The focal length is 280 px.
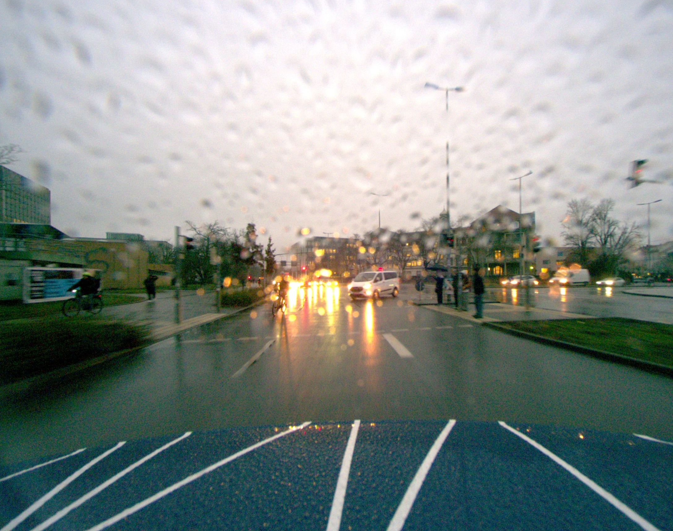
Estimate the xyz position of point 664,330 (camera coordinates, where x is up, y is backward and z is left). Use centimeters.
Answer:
(-173, -675, -876)

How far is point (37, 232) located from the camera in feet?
175

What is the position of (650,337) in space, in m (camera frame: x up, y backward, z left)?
(-1.68, -5.91, -7.32)

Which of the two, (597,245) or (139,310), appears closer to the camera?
(139,310)

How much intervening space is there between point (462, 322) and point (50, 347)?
1030 centimetres

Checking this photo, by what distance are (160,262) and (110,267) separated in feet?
168

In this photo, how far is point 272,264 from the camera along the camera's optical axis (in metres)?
33.2

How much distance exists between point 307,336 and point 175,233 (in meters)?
6.24

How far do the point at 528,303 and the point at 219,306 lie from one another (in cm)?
1599

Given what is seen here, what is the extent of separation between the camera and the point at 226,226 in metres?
54.0

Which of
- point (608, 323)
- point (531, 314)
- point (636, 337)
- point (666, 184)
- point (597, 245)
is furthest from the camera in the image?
point (597, 245)

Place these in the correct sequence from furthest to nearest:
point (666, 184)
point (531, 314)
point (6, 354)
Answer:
point (666, 184) > point (531, 314) > point (6, 354)

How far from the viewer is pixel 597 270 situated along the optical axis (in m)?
59.4

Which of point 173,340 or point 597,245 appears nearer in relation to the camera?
point 173,340

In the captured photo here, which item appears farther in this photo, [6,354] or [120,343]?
[120,343]

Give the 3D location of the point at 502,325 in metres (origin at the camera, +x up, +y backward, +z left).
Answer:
(-1.86, -8.22, -5.15)

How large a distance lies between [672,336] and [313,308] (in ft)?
43.9

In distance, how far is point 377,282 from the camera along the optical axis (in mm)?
19583

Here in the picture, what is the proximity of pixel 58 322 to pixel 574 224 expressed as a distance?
93607mm

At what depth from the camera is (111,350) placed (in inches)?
252

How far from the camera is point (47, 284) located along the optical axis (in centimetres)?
1540

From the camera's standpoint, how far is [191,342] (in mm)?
8042

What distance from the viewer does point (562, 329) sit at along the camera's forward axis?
288 inches
